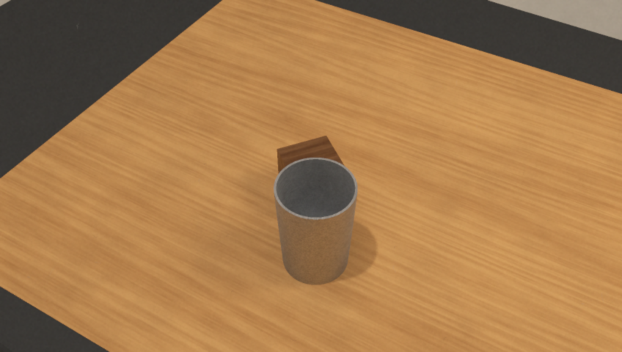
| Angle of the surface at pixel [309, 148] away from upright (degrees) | 90° |
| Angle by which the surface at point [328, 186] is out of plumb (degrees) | 2° |
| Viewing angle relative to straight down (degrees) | 43° |
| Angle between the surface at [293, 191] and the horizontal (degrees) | 88° |
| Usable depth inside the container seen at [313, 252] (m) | 0.061 m |
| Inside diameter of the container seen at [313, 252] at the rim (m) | 0.046 m |
